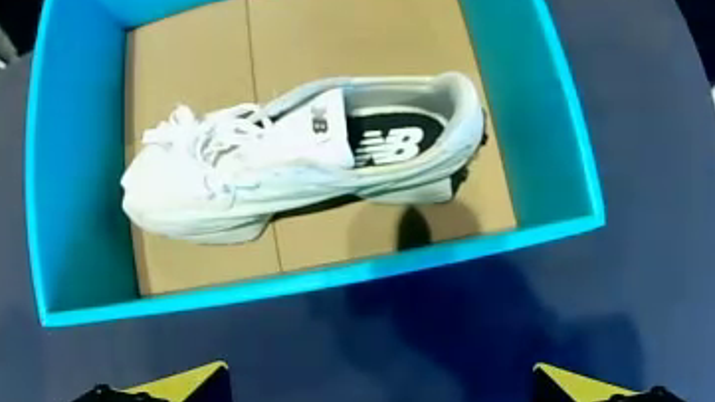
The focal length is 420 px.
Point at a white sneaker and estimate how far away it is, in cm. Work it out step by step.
Position in the image: (206, 179)
Opposite edges: (290, 94), (311, 205)
Span in the image = sqrt((311 - 290)**2 + (205 - 94)**2) = 113 px
Real span ~ 7.5 cm
Depth = focal length * real span / span in the image = 420 * 7.5 / 113 = 27.9 cm
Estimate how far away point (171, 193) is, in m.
0.282
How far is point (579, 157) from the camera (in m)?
0.233
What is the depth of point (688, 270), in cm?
36.6
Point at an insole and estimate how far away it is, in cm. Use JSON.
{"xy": [387, 137], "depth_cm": 31.8}
